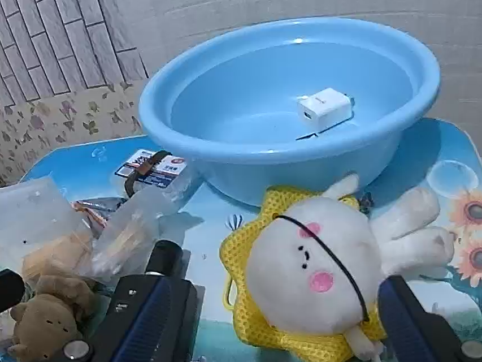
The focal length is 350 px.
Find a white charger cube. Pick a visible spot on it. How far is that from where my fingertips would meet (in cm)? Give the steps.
Where the fingertips would meet: pixel (277, 281), depth ≈ 12.9 cm
White charger cube: pixel (324, 110), depth ≈ 33.6 cm
Ahead = object depth - fingertip depth = 33.6 - 12.9 = 20.7 cm
Right of the fingertips ≈ 4.8 cm
Down from the fingertips ≈ -11.2 cm
Straight-line distance = √(ahead² + right² + down²) = √(20.7² + 4.8² + (-11.2)²) = 24.0 cm
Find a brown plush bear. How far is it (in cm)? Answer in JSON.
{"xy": [47, 319], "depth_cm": 18.6}
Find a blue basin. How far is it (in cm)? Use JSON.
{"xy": [220, 107], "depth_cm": 36.2}
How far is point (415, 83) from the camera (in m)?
0.260
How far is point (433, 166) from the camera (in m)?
0.292
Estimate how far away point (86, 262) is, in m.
0.229
